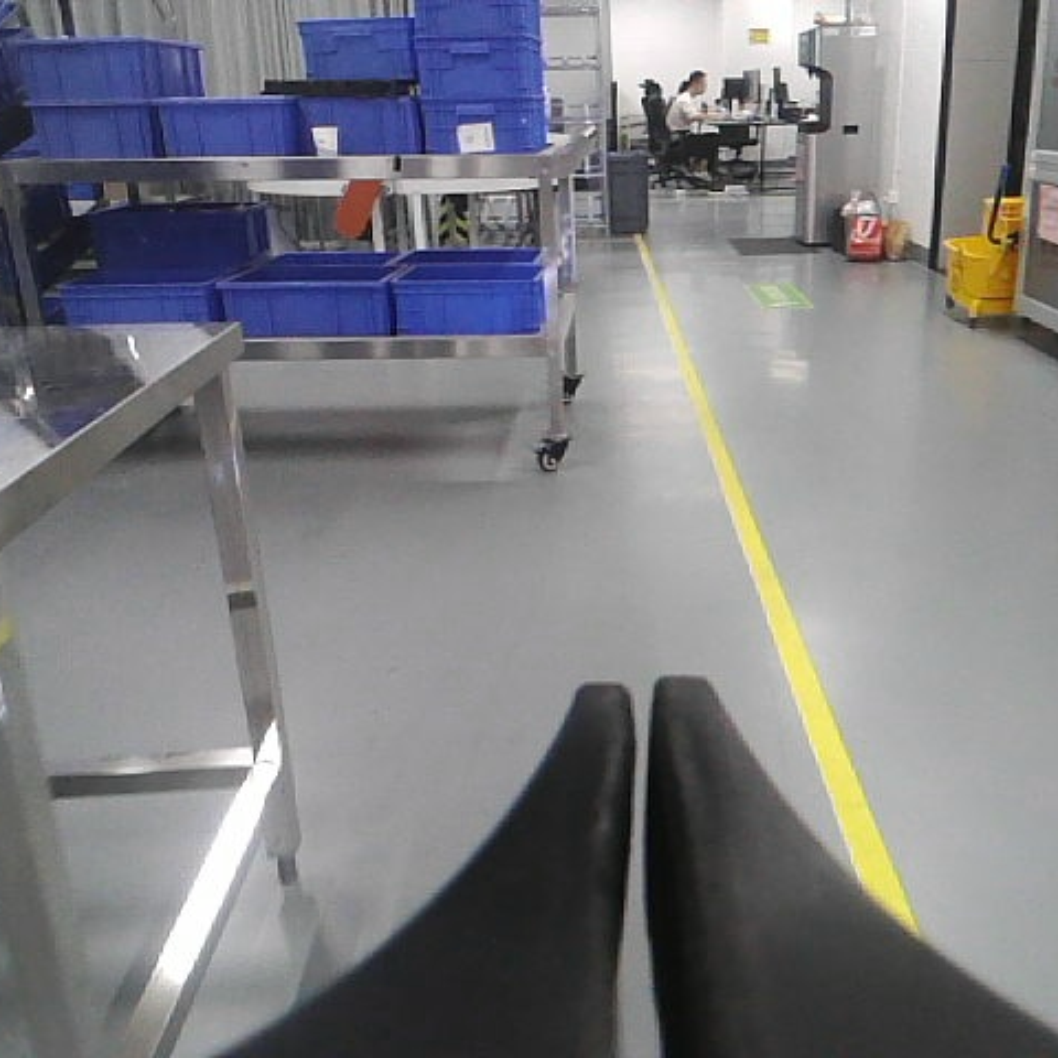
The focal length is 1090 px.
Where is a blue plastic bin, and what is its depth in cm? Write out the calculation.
Location: (347, 49)
Edge pixels: (305, 48), (413, 48)
Size in pixels = 413 - 305 = 108 px
Actual size ≈ 28.4 cm
Depth = focal length * actual size / size in pixels = 1090 * 28.4 / 108 = 286.6 cm
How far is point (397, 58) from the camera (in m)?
2.96
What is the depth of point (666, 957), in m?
0.10
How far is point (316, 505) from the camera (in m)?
2.81
